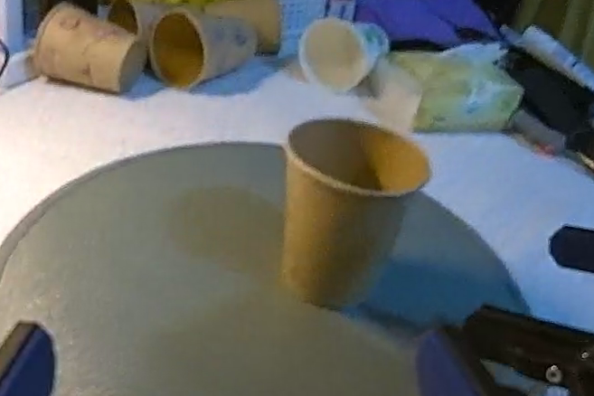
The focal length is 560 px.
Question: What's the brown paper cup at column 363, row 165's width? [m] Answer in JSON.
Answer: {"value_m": 0.056}

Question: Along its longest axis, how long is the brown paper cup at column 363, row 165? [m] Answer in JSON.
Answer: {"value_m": 0.096}

